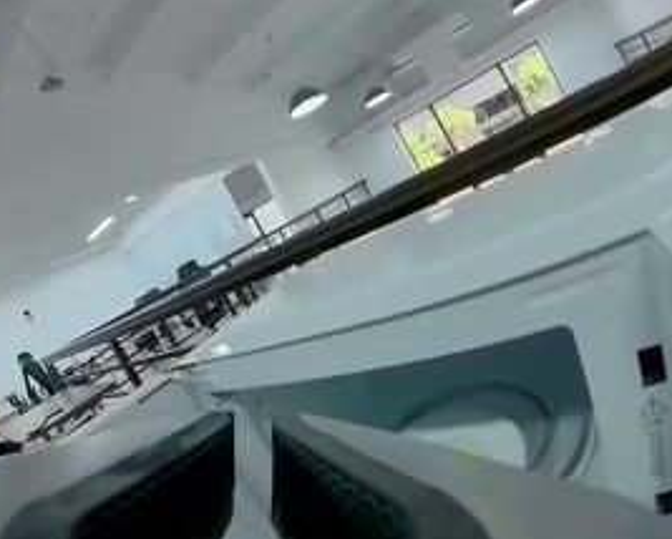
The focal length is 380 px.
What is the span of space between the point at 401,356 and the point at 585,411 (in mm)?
252

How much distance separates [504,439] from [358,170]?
661.7cm

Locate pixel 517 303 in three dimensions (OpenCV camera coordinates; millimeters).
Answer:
(84, 16, 175)

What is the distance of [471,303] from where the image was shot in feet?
0.60

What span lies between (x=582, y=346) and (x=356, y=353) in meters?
0.12

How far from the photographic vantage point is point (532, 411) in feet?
1.24

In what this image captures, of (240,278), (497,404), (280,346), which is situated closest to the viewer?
(280,346)

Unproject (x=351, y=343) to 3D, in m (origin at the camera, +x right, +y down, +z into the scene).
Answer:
(0.009, 0.043, 0.224)

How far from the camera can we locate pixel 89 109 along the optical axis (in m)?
3.48

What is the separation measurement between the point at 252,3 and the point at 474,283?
5.27 metres

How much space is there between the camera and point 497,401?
415 millimetres

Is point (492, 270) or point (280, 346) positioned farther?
point (280, 346)

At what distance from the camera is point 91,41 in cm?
308.3

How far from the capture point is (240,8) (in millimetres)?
4053

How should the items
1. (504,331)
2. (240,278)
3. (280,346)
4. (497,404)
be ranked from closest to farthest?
(504,331) < (280,346) < (497,404) < (240,278)

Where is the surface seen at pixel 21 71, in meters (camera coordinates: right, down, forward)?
(-2.991, -1.921, 2.589)

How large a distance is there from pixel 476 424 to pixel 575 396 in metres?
0.10

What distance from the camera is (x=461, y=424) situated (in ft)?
1.35

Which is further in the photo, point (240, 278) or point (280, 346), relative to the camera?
point (240, 278)

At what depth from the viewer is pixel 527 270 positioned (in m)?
0.17

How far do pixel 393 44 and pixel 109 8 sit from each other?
510.9 cm

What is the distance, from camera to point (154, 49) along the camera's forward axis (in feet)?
12.46

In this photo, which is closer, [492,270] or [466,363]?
[492,270]
